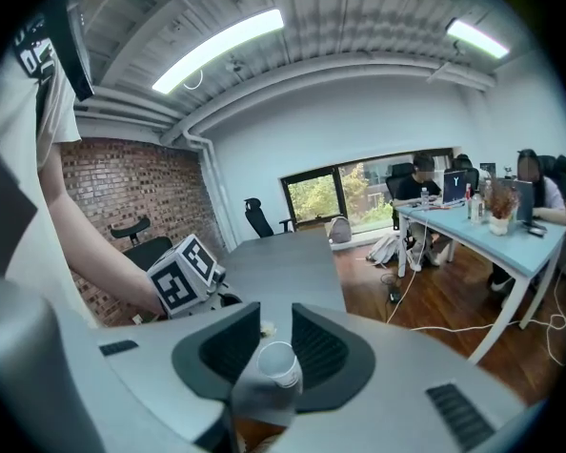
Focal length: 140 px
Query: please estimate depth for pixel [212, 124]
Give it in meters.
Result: about 1.699 meters
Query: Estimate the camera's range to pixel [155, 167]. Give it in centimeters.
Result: about 150.3 centimeters
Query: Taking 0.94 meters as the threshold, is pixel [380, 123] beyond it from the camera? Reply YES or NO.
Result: YES
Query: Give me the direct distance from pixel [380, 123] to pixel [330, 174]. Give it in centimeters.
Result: about 121.5 centimeters
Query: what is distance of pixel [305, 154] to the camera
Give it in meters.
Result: about 2.134 meters
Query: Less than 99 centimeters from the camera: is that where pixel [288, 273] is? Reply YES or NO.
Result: YES
